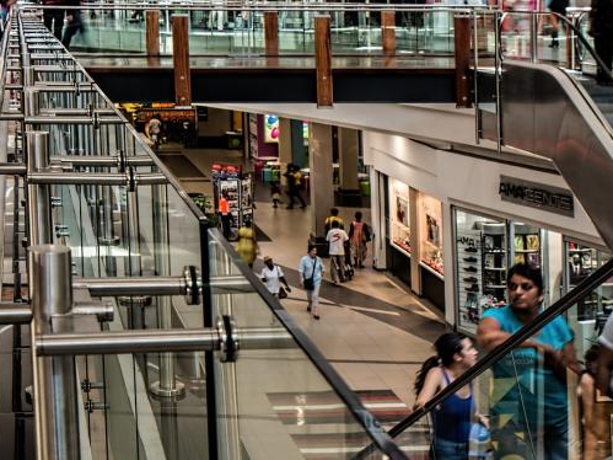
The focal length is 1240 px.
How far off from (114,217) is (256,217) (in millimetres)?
29709

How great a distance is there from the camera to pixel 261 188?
38818 millimetres

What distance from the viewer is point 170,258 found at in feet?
7.26

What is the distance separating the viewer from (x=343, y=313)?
21.7 meters

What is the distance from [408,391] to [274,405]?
50.1 feet

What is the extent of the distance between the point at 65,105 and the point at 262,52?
547 inches

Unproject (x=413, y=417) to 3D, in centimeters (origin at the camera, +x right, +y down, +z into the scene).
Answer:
(52, 92, 611)

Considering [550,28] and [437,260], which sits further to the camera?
[437,260]

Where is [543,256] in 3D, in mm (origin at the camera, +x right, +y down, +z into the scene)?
(3521, 393, 18635)

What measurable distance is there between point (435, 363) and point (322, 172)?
78.3ft

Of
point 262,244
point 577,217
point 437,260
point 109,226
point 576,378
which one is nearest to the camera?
point 109,226

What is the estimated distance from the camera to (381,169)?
25.6 m

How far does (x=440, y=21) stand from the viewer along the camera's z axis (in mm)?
18675

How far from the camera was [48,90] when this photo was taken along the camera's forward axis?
13.2ft

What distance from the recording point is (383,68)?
18.4 meters

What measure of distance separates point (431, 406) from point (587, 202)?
7527mm

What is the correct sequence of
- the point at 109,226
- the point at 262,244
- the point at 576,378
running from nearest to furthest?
the point at 109,226 → the point at 576,378 → the point at 262,244

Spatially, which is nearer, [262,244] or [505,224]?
[505,224]

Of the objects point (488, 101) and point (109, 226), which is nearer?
point (109, 226)

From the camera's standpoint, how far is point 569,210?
52.7 feet

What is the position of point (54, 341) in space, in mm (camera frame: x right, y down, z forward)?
(-272, 120, 1337)

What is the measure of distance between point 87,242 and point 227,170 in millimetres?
25067

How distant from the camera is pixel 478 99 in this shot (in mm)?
17988
